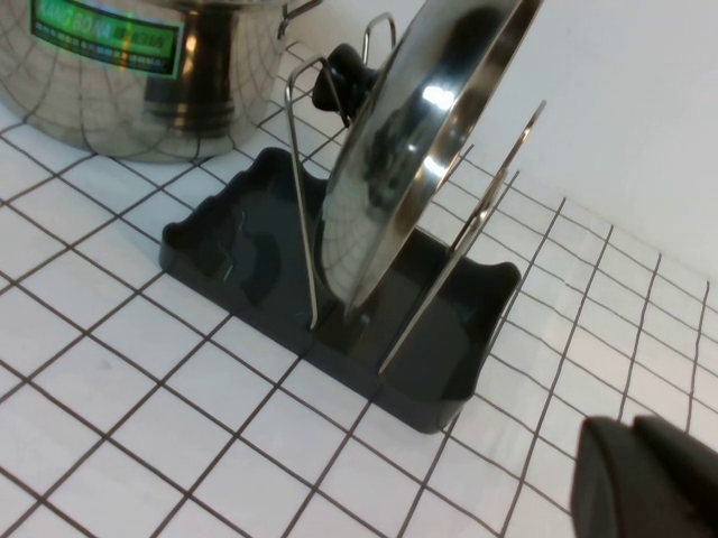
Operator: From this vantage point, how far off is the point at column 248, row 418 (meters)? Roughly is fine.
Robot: 0.36
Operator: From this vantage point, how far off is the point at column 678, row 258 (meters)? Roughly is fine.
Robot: 0.62
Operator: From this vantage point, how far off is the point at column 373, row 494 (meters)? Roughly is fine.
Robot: 0.36
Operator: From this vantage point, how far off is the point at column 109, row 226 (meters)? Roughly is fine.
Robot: 0.42
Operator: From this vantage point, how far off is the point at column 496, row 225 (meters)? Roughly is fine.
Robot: 0.57
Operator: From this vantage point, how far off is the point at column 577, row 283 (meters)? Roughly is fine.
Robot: 0.55
